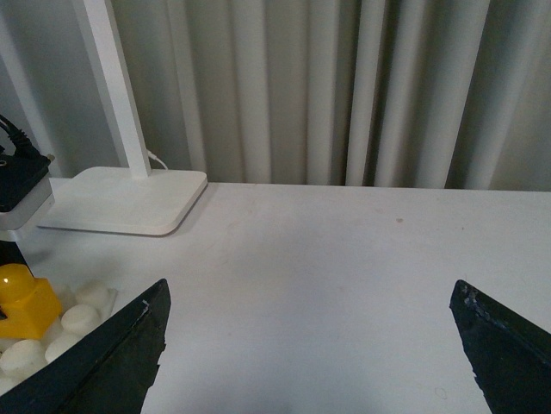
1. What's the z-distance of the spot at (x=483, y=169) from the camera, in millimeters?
520 millimeters
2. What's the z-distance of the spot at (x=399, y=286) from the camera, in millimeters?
344 millimeters
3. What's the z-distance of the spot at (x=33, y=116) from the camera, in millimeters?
558 millimeters
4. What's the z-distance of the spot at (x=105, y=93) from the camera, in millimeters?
524 millimeters
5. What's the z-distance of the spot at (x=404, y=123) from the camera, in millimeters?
503 millimeters
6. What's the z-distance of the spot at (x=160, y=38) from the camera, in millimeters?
504 millimeters
